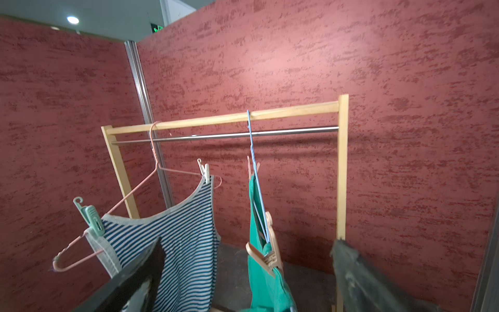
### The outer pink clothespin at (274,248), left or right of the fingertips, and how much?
right 1.2 inches

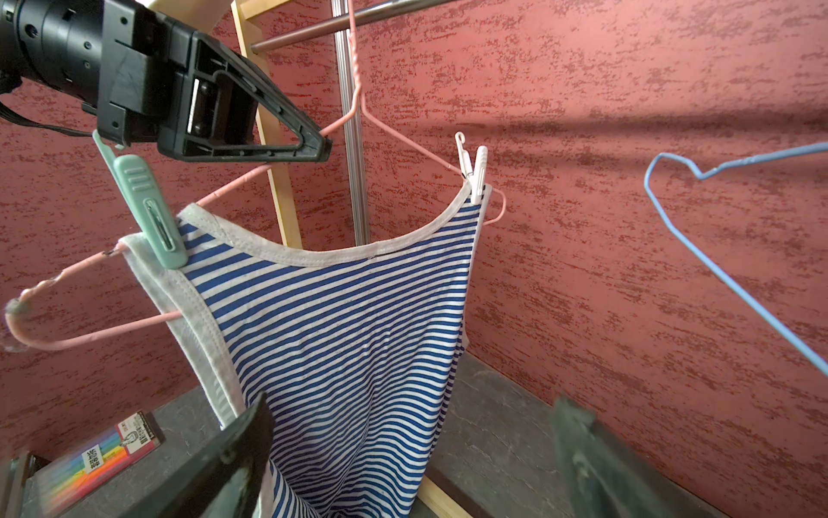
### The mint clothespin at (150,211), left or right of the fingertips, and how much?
left 5.8 inches

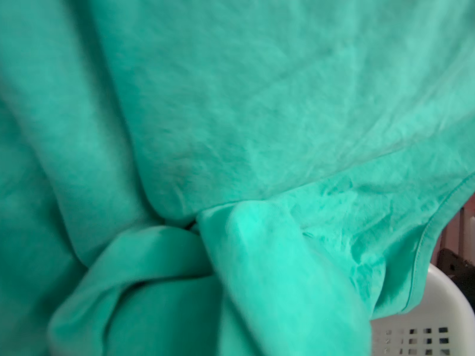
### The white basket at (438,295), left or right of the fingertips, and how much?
right 8.5 inches

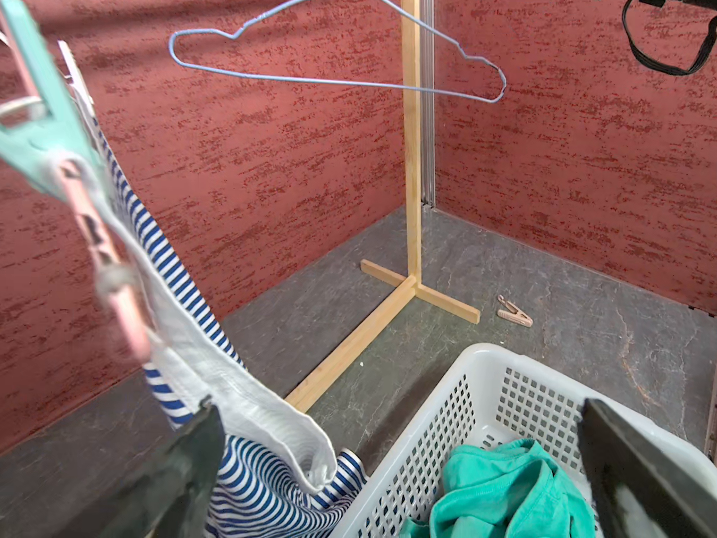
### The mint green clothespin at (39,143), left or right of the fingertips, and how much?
left 4.1 inches

